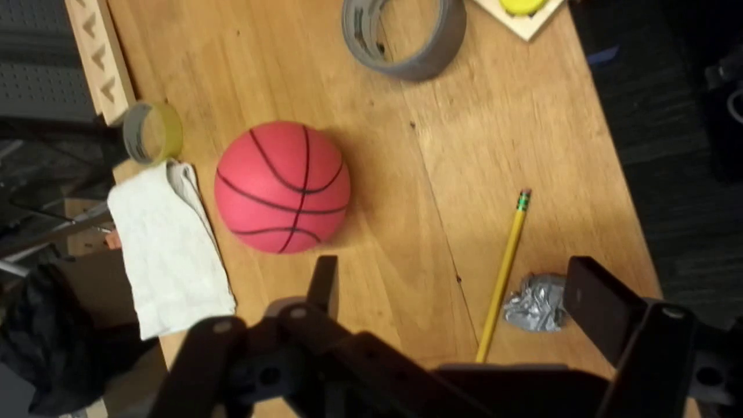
Which way does the grey duct tape roll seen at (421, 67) slide in the picture if it's pulled away from the ball, right or left? right
If the picture were rotated 90 degrees to the right, would the grey duct tape roll sit above or below the ball? below
